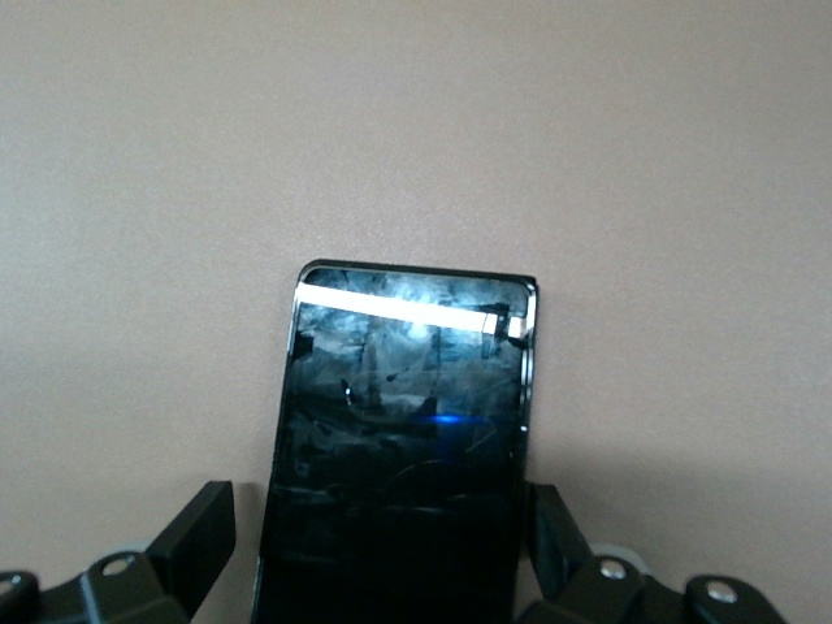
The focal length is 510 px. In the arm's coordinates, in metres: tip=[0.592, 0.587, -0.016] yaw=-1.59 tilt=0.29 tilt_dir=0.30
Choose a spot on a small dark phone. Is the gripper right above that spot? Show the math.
Small dark phone: pixel (394, 506)
Where the gripper would land: (386, 497)
Error right in the image ~ 0.005 m
Error up in the image ~ 0.001 m
Image right, in the arm's axes = (cos(yaw), sin(yaw)) = (cos(-1.59), sin(-1.59)) = (-0.019, -1.000)
Image up, in the arm's axes = (-sin(yaw), cos(yaw)) = (1.000, -0.019)
Move = error right * image right + error up * image up = 0.005 * (-0.019, -1.000) + 0.001 * (1.000, -0.019) = (0.001, -0.005) m
Goal = tip + move = (0.592, 0.587) + (0.001, -0.005) = (0.593, 0.582) m
Distance to move = sqrt(0.001**2 + (-0.005)**2) = 0.005 m
Lined up (within 0.02 m)? 0.005 < 0.02, so yes
